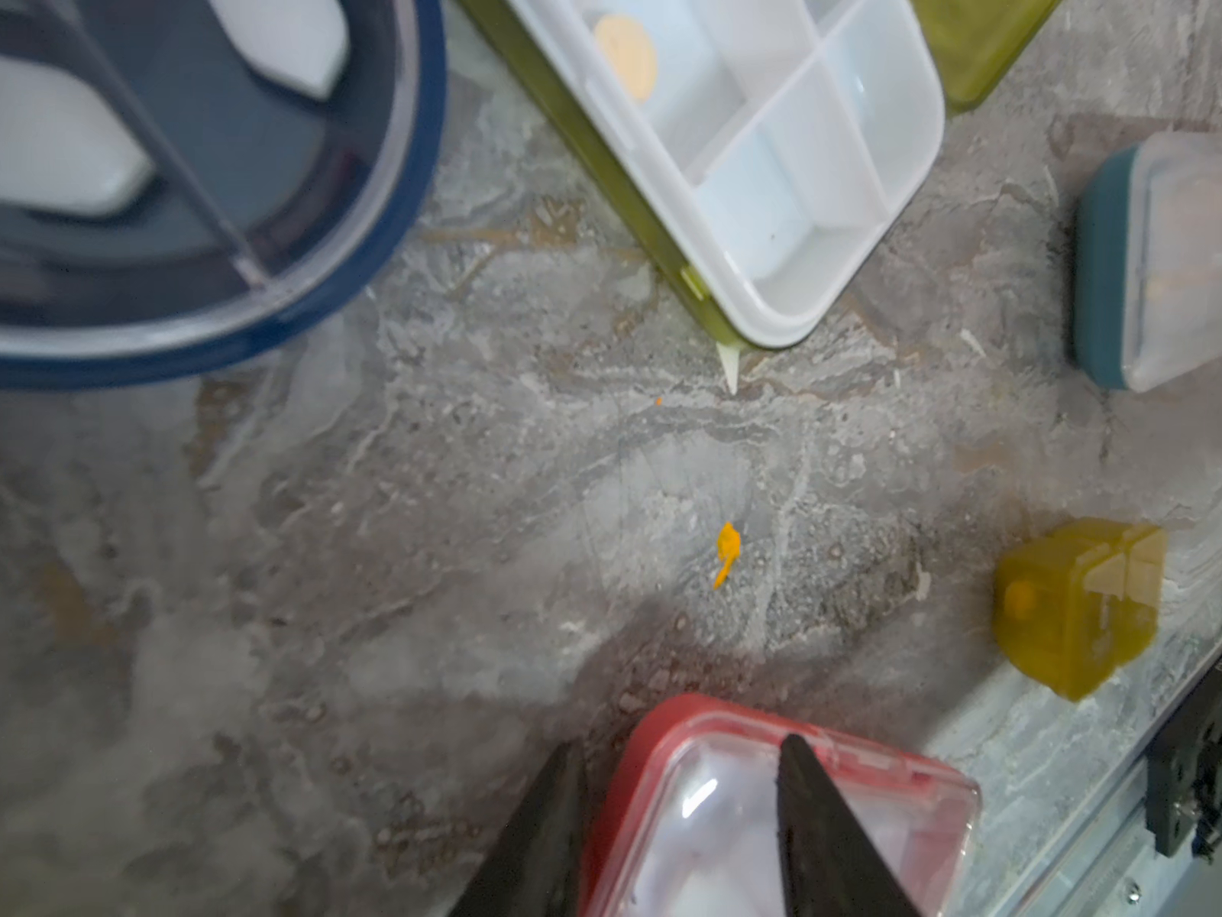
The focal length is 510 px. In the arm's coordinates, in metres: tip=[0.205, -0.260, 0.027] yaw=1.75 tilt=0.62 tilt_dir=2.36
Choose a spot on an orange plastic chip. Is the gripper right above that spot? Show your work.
Orange plastic chip: at (726, 547)
Where the gripper would land: (665, 743)
Gap right in the image ≈ 0.019 m
Gap up in the image ≈ 0.032 m
Image right, in the arm's axes = (cos(yaw), sin(yaw)) = (cos(1.75), sin(1.75)) = (-0.178, 0.984)
Image up, in the arm's axes = (-sin(yaw), cos(yaw)) = (-0.984, -0.178)
Move = gap right · image right + gap up · image up = 0.019 · (-0.178, 0.984) + 0.032 · (-0.984, -0.178) = (-0.035, 0.013) m
New position = tip + move = (0.205, -0.260) + (-0.035, 0.013) = (0.170, -0.247) m
Distance to move = √((-0.035)² + 0.013²) = 0.037 m
Lined up (within 0.02 m)? 0.037 ≥ 0.02, so no
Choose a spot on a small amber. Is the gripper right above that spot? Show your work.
Small amber: at (1078, 603)
Where the gripper would land: (665, 743)
Gap right in the image ≈ 0.126 m
Gap up in the image ≈ 0.008 m
Image right, in the arm's axes = (cos(yaw), sin(yaw)) = (cos(1.75), sin(1.75)) = (-0.178, 0.984)
Image up, in the arm's axes = (-sin(yaw), cos(yaw)) = (-0.984, -0.178)
Move = gap right · image right + gap up · image up = 0.126 · (-0.178, 0.984) + 0.008 · (-0.984, -0.178) = (-0.030, 0.123) m
New position = tip + move = (0.205, -0.260) + (-0.030, 0.123) = (0.175, -0.137) m
Distance to move = √((-0.030)² + 0.123²) = 0.127 m
Lined up (within 0.02 m)? 0.127 ≥ 0.02, so no
